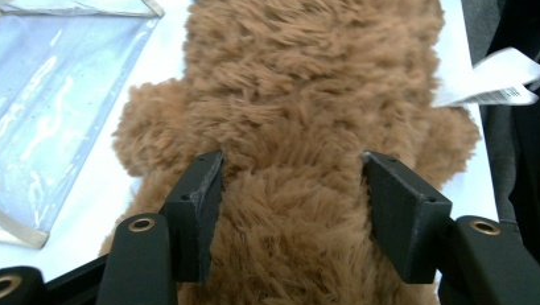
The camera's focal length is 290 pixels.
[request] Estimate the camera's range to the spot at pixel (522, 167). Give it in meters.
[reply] About 0.266 meters.
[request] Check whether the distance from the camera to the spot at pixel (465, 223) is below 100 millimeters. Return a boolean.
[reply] True
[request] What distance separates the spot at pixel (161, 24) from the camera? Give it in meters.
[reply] About 0.296 meters.
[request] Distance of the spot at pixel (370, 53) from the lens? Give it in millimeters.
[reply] About 104 millimeters.
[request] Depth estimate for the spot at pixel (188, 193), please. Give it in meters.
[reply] About 0.077 meters.
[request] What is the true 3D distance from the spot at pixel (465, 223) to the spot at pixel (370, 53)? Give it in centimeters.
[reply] About 6.6 centimeters.
